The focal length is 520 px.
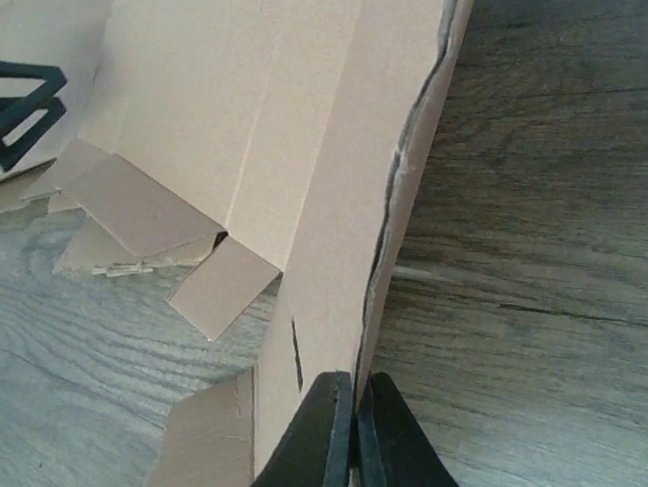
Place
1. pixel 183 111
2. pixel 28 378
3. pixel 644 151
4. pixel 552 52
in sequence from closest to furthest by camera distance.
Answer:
pixel 644 151 → pixel 552 52 → pixel 183 111 → pixel 28 378

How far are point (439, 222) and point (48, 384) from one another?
14.69 inches

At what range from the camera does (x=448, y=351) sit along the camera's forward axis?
0.885 feet

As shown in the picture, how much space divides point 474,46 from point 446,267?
0.131 m

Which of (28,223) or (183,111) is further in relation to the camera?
(28,223)

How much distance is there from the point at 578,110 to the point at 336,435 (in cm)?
24.2

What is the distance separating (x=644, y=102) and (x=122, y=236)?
12.65 inches

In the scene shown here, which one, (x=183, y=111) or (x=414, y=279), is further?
(x=183, y=111)

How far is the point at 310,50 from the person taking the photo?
0.306m

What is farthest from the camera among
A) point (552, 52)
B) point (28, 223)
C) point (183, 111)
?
point (28, 223)

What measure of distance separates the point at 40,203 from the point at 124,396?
0.809 feet

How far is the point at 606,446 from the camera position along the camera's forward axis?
22.3cm

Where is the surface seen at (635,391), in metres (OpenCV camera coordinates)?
(0.134, 0.064, 0.220)

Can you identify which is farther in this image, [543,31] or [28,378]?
[28,378]

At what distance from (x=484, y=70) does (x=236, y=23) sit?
0.176 m

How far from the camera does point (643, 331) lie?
0.729 feet

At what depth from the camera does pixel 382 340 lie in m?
0.292

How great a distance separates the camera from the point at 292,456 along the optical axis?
0.209 ft

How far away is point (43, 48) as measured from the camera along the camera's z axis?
585 millimetres

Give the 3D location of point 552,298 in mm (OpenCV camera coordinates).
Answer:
(109, 26, 246)

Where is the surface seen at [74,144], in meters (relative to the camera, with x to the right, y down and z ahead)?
(-0.239, -0.095, 0.500)

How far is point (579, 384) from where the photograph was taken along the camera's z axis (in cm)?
23.3

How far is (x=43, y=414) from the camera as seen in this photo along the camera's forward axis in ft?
1.501
